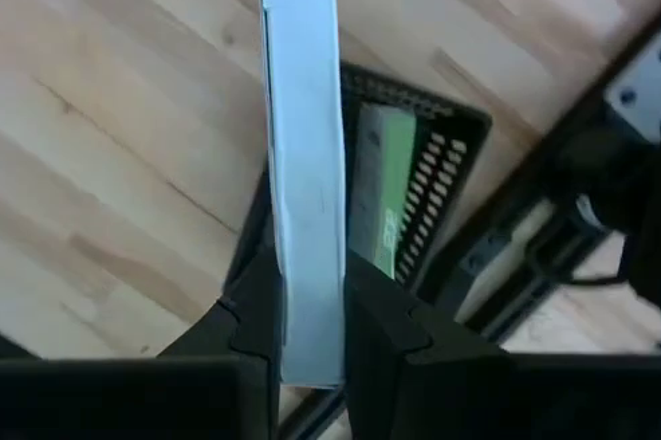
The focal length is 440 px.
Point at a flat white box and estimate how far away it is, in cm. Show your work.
Pixel: (301, 146)
Edges: (270, 180), (345, 177)
Span in the image = √((345 − 270)² + (180 − 177)²) = 75 px
True span ≈ 1.5 cm
Distance = focal length × true span ÷ span in the image = 440 × 1.5 ÷ 75 = 8.8 cm
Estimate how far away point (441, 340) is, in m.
0.06
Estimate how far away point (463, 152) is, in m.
0.26
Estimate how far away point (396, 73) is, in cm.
28.8
